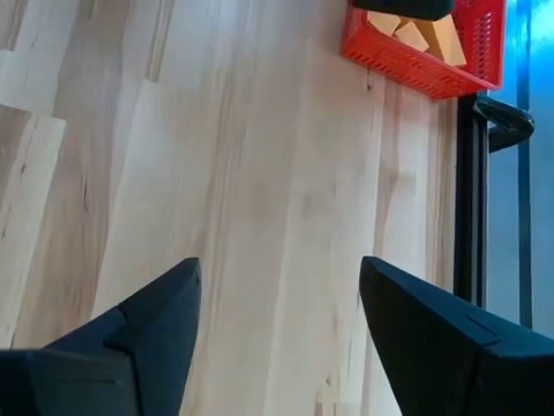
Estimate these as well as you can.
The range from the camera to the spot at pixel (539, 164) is 1888 mm.
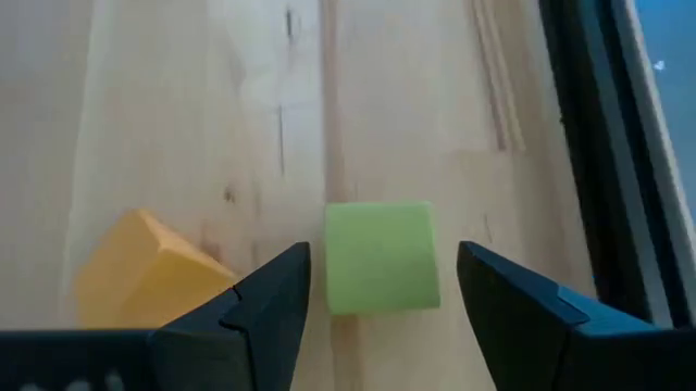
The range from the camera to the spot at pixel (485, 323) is 87 mm.
